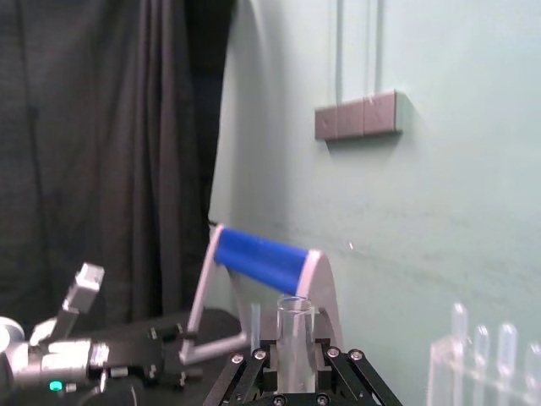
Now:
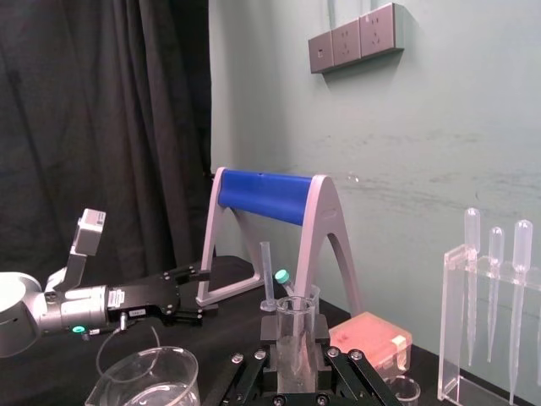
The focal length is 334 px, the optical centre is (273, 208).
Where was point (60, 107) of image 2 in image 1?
[71, 144]
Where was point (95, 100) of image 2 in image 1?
[106, 140]
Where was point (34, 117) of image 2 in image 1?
[44, 151]
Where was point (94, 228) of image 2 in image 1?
[91, 285]
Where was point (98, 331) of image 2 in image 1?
[75, 387]
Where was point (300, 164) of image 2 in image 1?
[297, 222]
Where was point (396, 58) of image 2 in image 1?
[395, 139]
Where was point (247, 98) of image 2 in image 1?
[252, 153]
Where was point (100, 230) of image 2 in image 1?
[96, 288]
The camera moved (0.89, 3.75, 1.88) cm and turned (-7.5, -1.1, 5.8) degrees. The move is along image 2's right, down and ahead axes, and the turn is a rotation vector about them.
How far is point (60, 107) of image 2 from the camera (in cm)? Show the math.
Match in image 1: (71, 144)
Lens distortion: small
Corrected for the turn = (71, 144) rotated by (7.5, 1.1, -5.8) degrees = (66, 120)
Disparity in y = 120 - 107 = 13 px
Pixels from centre = 120 - 208 = -88 px
Depth = (focal length · move down - pixels from centre · move ahead) / disparity = (334 · 3.75 - (-88) · 1.88) / 13 = (1252.5 - (-165.44)) / 13 = 1417.94 / 13 = 109.1 cm
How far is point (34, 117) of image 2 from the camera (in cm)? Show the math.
Match in image 1: (44, 151)
Lens distortion: small
Corrected for the turn = (44, 151) rotated by (7.5, 1.1, -5.8) degrees = (41, 130)
Disparity in y = 130 - 117 = 13 px
Pixels from centre = 130 - 208 = -78 px
Depth = (focal length · move down - pixels from centre · move ahead) / disparity = (334 · 3.75 - (-78) · 1.88) / 13 = (1252.5 - (-146.64)) / 13 = 1399.14 / 13 = 107.6 cm
